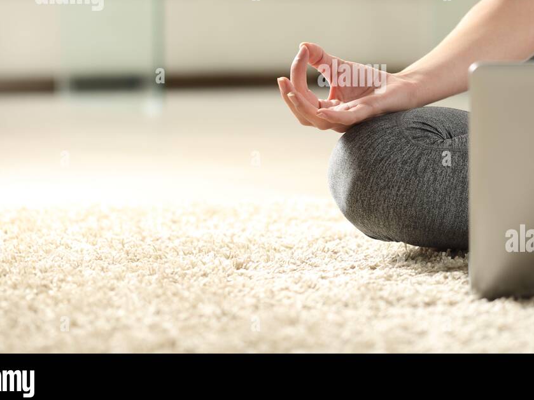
Input: What's farther from the viewpoint: the spot at pixel (x=37, y=14) or the spot at pixel (x=439, y=229)?
Output: the spot at pixel (x=37, y=14)
Input: please estimate depth for the spot at pixel (x=364, y=140)
Output: The spot at pixel (x=364, y=140) sits about 2.04 metres away.
Input: If I'm looking through this camera, how far away is the grey leggings at pixel (x=405, y=178)?
Output: The depth is 2.04 metres.
Input: Distance of the spot at pixel (x=488, y=16) from the lens?
Output: It's about 2.11 metres away.
